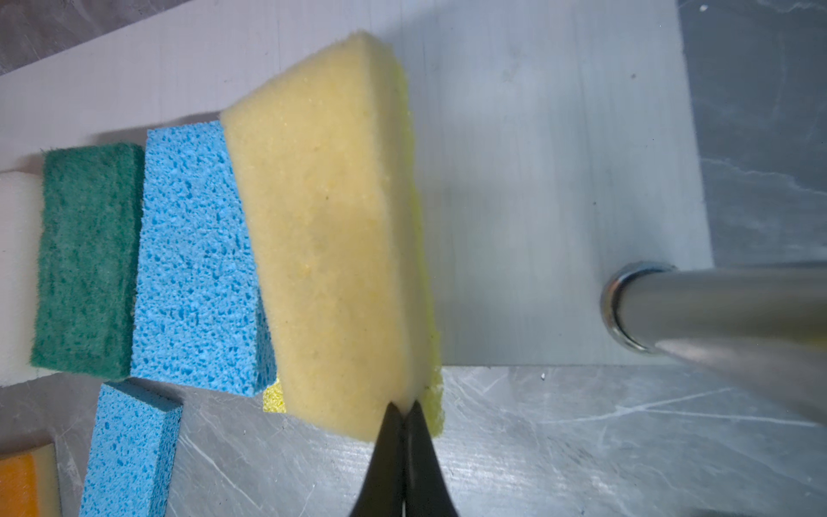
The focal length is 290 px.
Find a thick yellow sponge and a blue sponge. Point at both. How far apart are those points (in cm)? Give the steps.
Thick yellow sponge: at (320, 133), depth ≈ 9.2 cm
Blue sponge: at (202, 334), depth ≈ 13.9 cm
Gap in the image plane ≈ 10.0 cm
Depth gap = 13.9 - 9.2 = 4.7 cm
Total distance = √(gap in the image plane² + depth gap²) = √(10.0² + 4.7²) = 11.0 cm
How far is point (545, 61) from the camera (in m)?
0.12
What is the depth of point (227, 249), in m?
0.14
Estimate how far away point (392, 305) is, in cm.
8.6
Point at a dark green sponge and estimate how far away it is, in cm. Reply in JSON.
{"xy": [93, 178], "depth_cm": 15.8}
